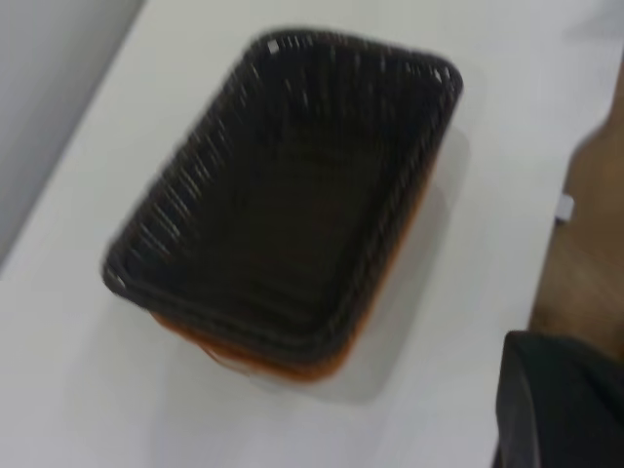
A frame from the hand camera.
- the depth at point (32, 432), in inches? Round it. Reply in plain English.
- The camera sees point (32, 432) at a depth of 24 in.
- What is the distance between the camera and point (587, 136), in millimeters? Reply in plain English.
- The depth of point (587, 136) is 589 mm.
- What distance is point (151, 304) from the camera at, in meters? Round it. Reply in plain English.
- Measured from the camera, point (151, 304) is 0.44 m away.
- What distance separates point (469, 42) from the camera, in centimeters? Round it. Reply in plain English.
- Point (469, 42) appears at a camera distance of 66 cm.
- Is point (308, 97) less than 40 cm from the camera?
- no
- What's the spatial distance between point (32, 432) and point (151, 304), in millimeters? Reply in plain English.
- In the real scene, point (32, 432) and point (151, 304) are separated by 276 mm, point to point.
